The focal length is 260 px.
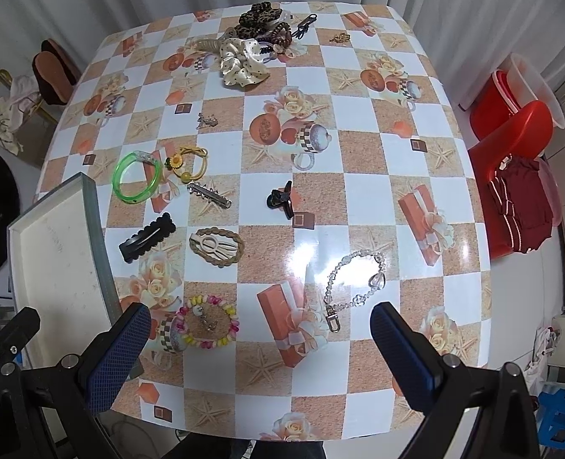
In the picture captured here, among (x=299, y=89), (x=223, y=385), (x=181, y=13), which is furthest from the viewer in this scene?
(x=181, y=13)

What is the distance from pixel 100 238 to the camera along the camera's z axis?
0.287 meters

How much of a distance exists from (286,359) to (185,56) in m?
0.512

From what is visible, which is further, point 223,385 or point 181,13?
point 181,13

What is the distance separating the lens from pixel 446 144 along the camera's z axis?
12.65 inches

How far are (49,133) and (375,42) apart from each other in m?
1.598

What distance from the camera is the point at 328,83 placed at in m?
0.352

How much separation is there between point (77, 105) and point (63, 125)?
5.0 cm

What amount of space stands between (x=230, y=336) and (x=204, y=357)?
42 millimetres

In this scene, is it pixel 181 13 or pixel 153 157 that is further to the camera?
pixel 181 13

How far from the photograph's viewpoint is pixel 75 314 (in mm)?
264

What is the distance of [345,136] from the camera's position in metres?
0.328

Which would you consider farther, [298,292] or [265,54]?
[265,54]

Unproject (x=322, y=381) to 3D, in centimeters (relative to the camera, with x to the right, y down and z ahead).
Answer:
(4.8, 17.1, 25.6)

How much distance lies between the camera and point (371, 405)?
246mm

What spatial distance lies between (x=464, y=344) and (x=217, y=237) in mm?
347

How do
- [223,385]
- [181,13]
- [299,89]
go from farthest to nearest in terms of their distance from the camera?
1. [181,13]
2. [299,89]
3. [223,385]

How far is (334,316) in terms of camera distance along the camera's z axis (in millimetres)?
275

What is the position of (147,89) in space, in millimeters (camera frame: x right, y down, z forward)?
(-228, -245, 360)

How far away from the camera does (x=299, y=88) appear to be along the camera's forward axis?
350 millimetres

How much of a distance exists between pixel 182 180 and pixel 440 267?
13.60 inches

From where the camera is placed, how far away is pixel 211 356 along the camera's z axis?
0.263 m

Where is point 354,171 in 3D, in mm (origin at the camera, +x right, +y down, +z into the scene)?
(91, -72, 315)
